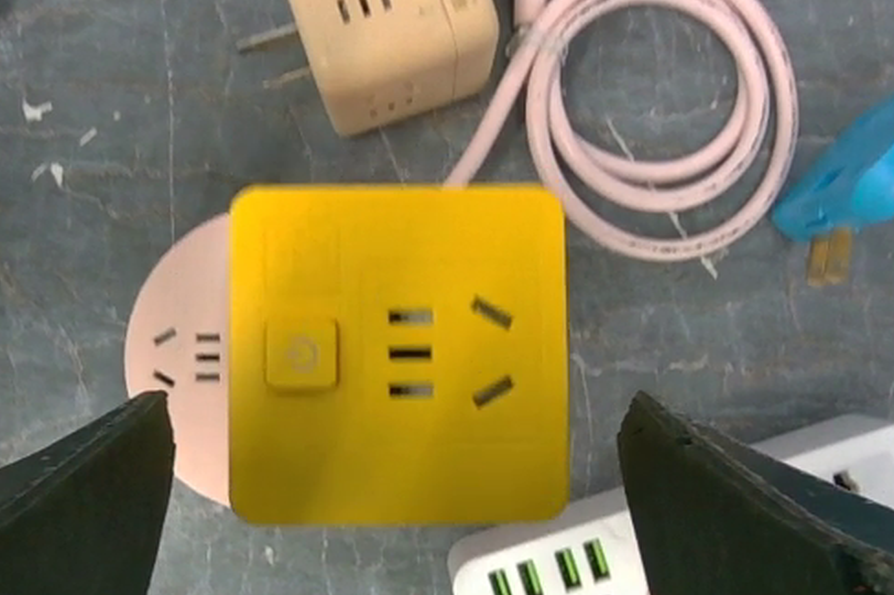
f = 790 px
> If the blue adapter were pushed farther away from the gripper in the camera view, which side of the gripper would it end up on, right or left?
Right
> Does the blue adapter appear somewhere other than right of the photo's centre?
No
